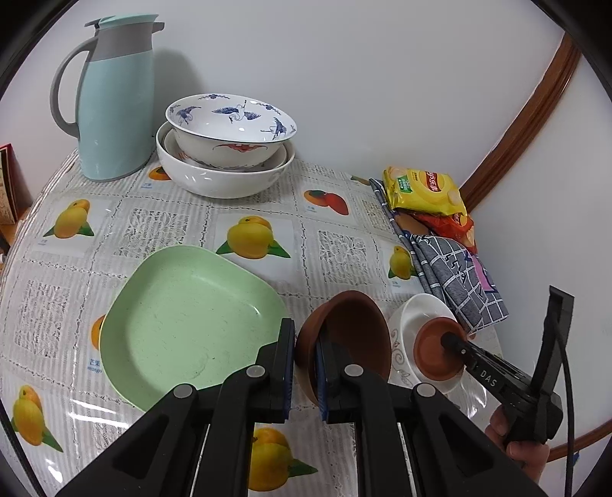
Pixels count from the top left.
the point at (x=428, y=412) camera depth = 51mm
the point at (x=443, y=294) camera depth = 328mm
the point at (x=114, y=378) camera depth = 113mm
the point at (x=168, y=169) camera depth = 226mm
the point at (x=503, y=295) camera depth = 472mm
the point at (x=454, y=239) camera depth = 450mm
